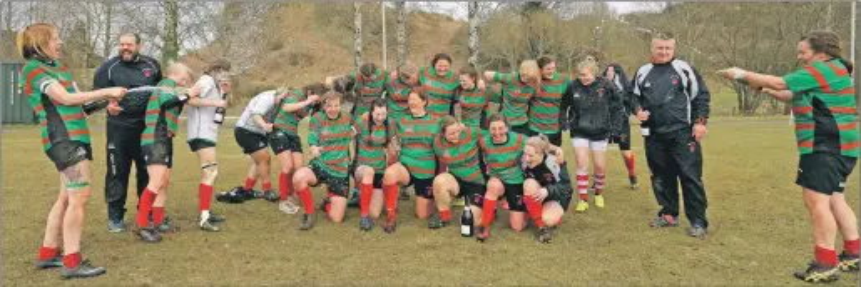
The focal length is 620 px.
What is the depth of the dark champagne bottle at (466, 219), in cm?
593.2
